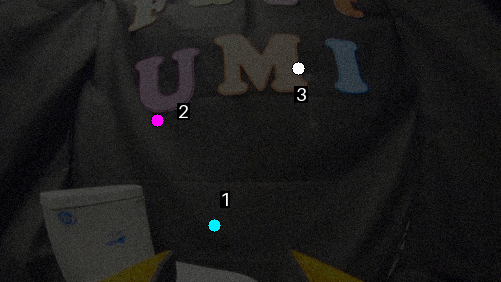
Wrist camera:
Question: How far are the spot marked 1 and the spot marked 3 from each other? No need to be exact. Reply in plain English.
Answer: My estimate is 77 centimeters.

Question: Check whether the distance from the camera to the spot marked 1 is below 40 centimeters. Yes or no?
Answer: No.

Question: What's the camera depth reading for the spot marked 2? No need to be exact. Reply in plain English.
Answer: The depth is 83 centimeters.

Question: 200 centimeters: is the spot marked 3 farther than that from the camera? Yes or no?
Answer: No.

